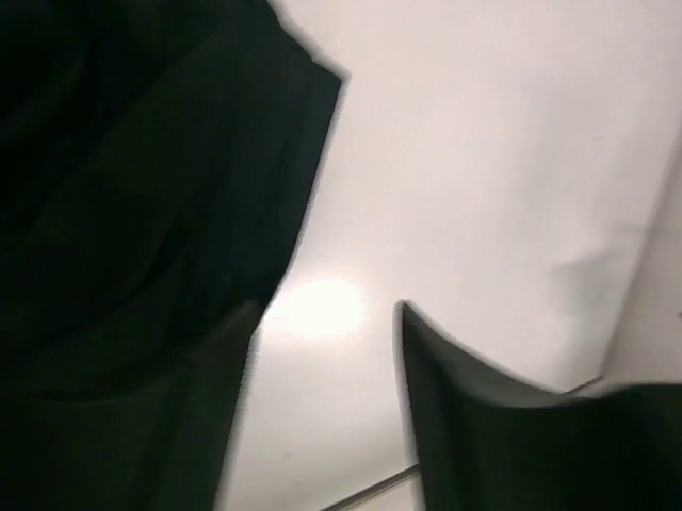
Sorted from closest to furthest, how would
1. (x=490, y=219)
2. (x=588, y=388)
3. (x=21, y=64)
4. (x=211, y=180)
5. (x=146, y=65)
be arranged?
(x=21, y=64) → (x=146, y=65) → (x=211, y=180) → (x=490, y=219) → (x=588, y=388)

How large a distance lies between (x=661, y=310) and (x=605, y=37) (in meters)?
0.516

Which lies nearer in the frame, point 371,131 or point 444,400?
point 444,400

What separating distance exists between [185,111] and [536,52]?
1.135 feet

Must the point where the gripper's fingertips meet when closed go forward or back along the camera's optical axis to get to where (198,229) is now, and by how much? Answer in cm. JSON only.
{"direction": "forward", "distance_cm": 10.5}

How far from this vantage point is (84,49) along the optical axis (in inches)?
7.74

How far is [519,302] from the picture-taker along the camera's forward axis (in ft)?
1.729

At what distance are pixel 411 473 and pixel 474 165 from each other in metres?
0.354

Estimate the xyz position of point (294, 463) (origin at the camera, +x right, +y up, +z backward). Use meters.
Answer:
(-0.041, -0.180, -0.367)

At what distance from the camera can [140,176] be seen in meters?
0.226

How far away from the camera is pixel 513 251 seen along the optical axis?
18.98 inches

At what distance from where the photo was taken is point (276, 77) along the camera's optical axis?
25.3 centimetres

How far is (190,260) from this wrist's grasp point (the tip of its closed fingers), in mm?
138

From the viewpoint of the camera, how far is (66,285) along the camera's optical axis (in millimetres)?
220

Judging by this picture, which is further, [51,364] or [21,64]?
[51,364]

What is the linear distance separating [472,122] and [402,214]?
0.361 feet

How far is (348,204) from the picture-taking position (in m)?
0.319

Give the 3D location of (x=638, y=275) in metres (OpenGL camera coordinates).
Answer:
(0.549, -0.029, -0.764)

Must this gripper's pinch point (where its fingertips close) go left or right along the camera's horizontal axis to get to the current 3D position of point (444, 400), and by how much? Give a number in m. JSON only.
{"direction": "right", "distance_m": 0.027}

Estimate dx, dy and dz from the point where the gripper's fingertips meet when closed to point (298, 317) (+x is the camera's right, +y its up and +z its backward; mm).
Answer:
(-26, -28, -172)

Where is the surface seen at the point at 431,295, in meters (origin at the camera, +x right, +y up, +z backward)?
(0.089, -0.036, -0.414)

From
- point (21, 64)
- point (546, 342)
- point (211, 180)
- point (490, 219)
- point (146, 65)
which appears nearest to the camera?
point (21, 64)

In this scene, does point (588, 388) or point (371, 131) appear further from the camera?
point (588, 388)

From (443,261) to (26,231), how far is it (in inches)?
12.93

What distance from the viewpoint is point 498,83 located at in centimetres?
38.1

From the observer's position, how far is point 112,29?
7.89 inches

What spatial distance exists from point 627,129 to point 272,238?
1.807ft
